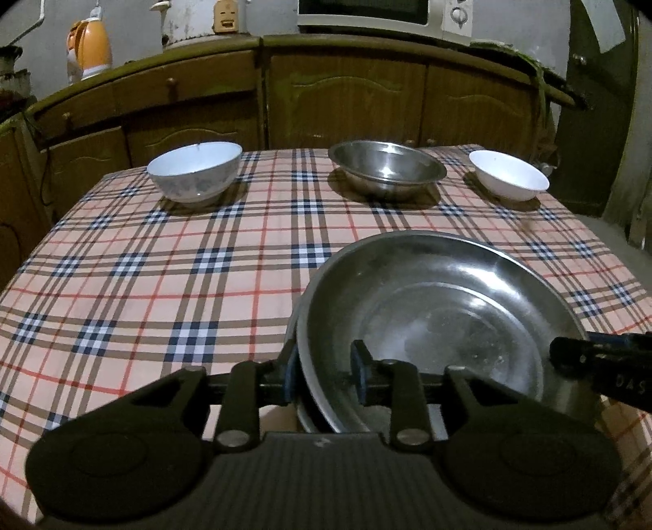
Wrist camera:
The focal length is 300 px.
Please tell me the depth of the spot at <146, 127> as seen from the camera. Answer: 602 mm
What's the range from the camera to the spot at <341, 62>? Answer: 555 mm
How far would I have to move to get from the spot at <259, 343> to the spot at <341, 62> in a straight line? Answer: 632 mm
